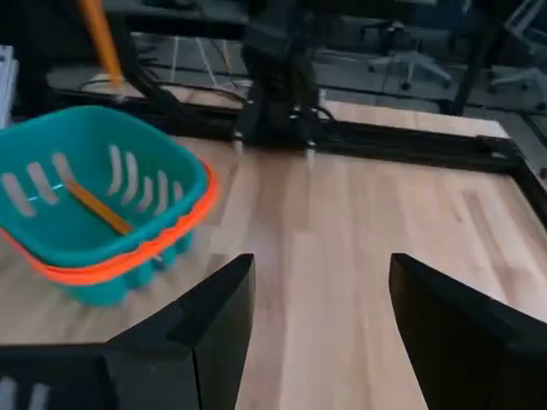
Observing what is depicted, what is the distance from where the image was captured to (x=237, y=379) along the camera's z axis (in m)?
0.087

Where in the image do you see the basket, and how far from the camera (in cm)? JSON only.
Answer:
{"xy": [91, 228], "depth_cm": 39.7}

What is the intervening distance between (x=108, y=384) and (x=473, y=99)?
325.5 centimetres

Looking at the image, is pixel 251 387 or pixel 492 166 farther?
pixel 492 166

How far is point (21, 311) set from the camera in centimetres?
32.8

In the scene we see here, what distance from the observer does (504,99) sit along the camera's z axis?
9.192 ft

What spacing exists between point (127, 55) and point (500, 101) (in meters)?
3.043

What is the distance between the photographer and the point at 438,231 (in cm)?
43.7

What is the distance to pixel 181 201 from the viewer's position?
287mm

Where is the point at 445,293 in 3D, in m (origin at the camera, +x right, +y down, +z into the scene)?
(0.037, 0.019, 0.076)

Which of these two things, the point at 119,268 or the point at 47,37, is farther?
the point at 47,37

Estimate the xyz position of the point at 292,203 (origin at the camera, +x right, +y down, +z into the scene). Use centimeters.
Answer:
(2.4, -0.2, 46.0)

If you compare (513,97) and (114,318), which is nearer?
(114,318)

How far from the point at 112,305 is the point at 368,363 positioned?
9.16 inches

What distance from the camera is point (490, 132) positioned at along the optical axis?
61.9 centimetres

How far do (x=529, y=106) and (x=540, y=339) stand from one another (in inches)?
133.12

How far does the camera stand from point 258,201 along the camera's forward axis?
459mm

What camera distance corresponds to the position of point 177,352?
0.054 m
